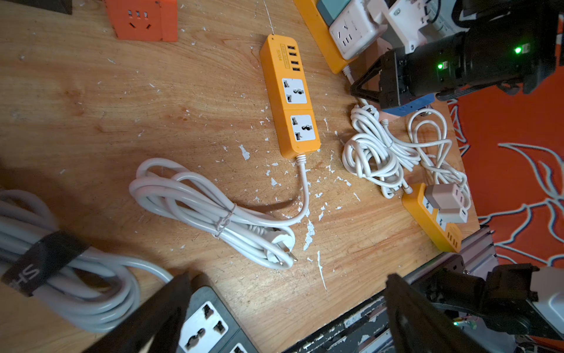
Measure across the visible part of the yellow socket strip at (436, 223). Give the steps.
Actual span ≈ 15.0 cm
Edge pixels: (412, 192), (458, 252)
Span in pixels = √((458 − 412)² + (252 − 192)²) = 76 px
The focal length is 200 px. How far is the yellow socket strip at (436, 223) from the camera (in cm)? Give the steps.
Depth = focal length × actual span / span in pixels = 200 × 15.0 / 76 = 39.5 cm
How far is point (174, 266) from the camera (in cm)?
19.6
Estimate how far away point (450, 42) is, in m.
0.22
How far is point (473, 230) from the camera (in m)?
0.49
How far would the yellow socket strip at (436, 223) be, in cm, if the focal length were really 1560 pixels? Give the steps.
Depth = focal length × actual span / span in pixels = 1560 × 15.0 / 76 = 307.9 cm
